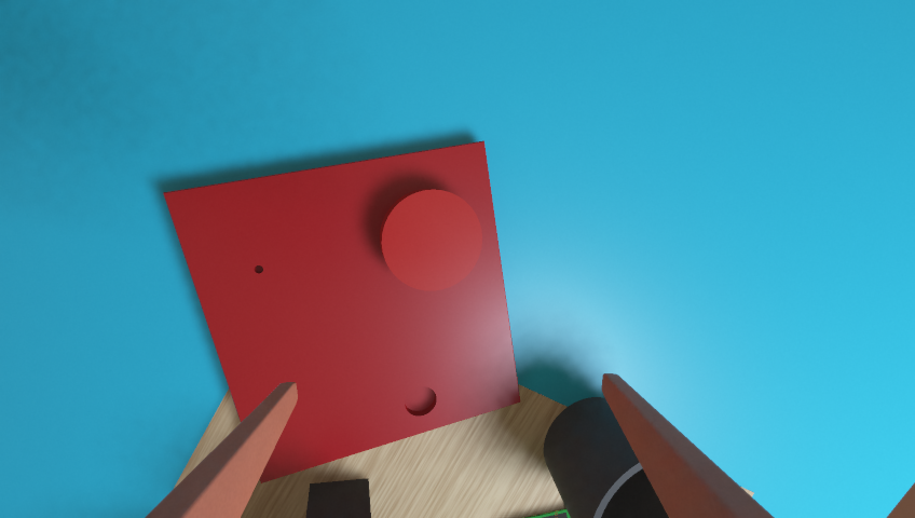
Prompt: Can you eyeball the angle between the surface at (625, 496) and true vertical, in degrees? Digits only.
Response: 8

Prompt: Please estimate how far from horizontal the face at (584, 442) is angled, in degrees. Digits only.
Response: 82

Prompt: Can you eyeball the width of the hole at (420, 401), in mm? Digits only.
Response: 19

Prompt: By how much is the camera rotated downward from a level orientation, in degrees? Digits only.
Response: 71

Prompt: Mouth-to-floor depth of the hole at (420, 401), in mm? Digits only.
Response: 5

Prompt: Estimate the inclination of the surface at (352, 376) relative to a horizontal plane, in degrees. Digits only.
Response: 0

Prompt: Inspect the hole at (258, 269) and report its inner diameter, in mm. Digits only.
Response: 4

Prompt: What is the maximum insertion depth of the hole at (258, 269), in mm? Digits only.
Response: 4

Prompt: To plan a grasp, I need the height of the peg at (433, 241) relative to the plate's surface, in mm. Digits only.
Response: 12

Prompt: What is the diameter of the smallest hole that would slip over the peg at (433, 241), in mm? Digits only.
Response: 51

